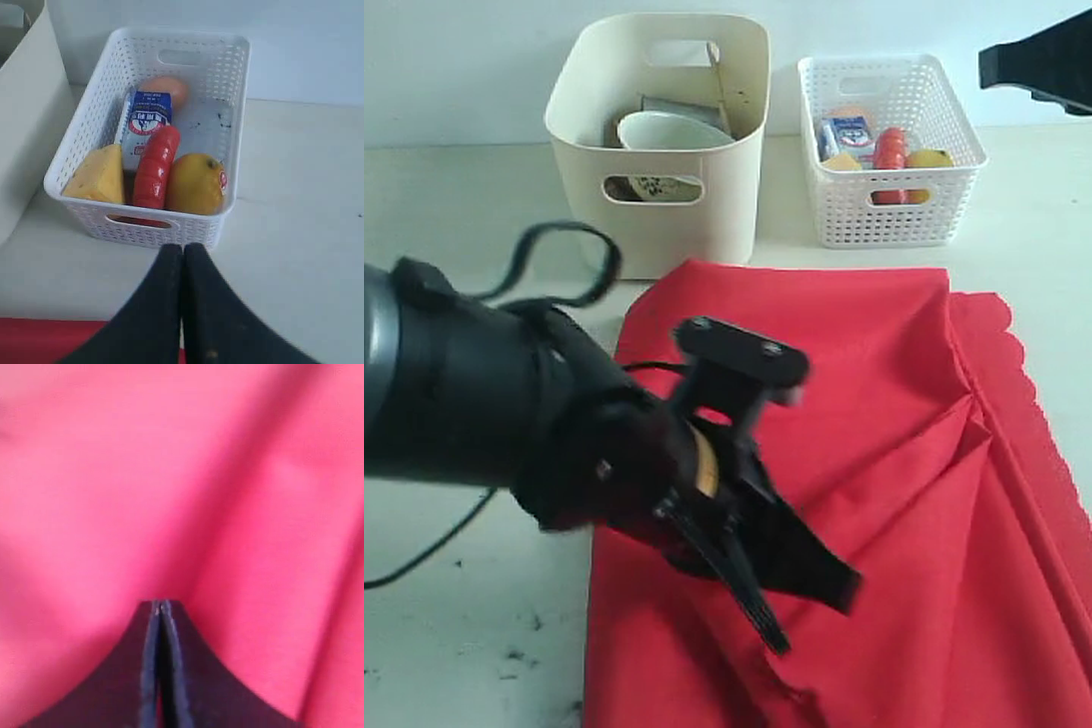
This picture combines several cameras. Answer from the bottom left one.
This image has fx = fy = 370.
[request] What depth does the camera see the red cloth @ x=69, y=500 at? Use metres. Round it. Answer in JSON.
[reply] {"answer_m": 0.13}
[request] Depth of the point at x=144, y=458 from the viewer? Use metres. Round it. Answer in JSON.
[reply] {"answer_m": 0.14}
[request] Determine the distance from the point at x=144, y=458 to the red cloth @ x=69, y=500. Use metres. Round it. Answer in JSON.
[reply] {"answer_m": 0.03}
